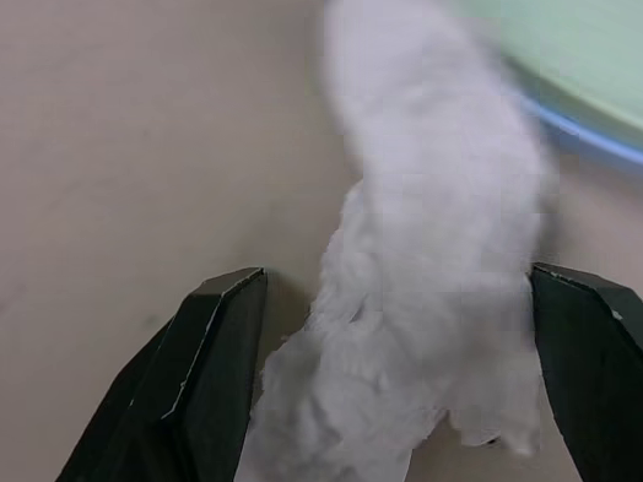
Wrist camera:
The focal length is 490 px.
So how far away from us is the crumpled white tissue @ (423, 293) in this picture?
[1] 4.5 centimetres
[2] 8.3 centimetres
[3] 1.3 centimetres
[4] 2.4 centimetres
[2]
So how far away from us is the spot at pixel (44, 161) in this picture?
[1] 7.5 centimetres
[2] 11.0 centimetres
[2]
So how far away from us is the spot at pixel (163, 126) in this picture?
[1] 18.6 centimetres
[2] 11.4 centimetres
[2]
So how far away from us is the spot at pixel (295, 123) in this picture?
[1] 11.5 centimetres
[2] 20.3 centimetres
[1]
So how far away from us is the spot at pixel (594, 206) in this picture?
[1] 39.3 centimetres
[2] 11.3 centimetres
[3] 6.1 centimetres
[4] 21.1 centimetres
[2]
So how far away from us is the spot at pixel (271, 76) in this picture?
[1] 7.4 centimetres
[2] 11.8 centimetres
[2]
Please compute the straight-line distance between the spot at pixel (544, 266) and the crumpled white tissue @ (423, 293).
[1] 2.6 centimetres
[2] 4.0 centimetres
[1]
